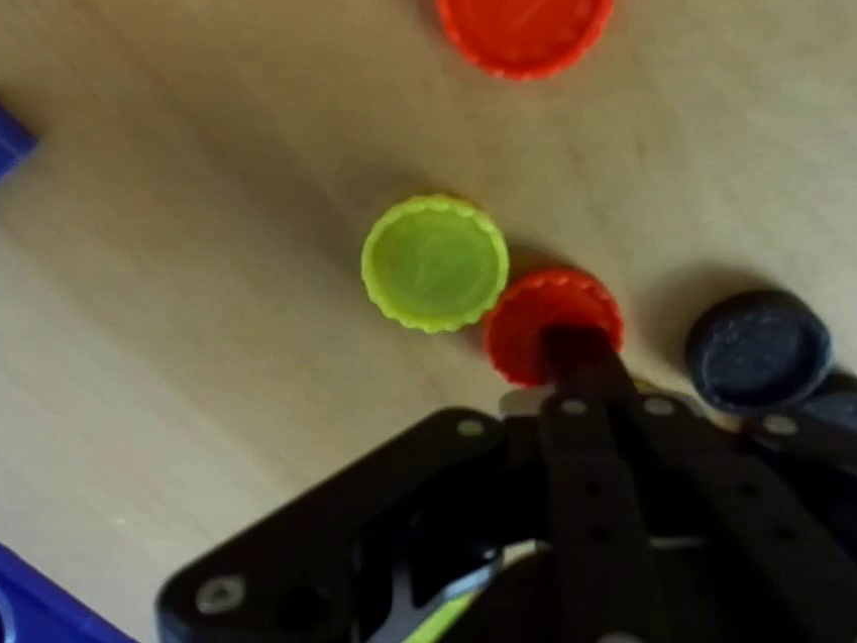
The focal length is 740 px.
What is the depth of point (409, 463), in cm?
11.1
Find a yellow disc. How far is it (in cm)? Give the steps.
Location: (434, 264)
Opposite edges: (370, 232), (497, 296)
Apparent size = sqrt((497 - 370)**2 + (296 - 232)**2) = 142 px
Real size ~ 3.1 cm
Depth = focal length * real size / apparent size = 740 * 3.1 / 142 = 16.2 cm
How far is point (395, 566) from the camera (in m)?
0.103
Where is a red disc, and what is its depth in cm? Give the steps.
Location: (516, 330)
Opposite edges: (485, 350), (611, 295)
Apparent size = sqrt((611 - 485)**2 + (350 - 295)**2) = 137 px
Real size ~ 3.1 cm
Depth = focal length * real size / apparent size = 740 * 3.1 / 137 = 16.7 cm
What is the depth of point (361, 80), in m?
0.146
